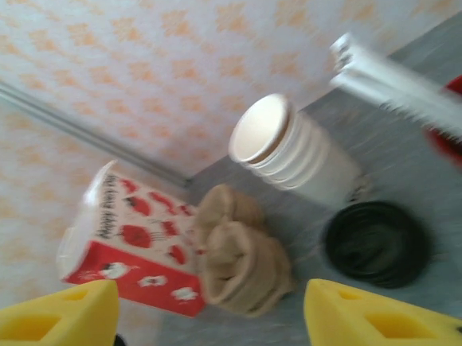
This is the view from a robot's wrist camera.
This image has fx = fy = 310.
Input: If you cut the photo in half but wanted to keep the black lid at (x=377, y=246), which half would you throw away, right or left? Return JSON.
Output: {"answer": "left"}
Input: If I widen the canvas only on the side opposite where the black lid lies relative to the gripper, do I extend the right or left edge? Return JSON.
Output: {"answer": "left"}
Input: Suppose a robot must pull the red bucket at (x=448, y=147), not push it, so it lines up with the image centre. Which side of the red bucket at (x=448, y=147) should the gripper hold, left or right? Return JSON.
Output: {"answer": "left"}
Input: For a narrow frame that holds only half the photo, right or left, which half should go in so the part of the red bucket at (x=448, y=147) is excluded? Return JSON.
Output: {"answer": "left"}
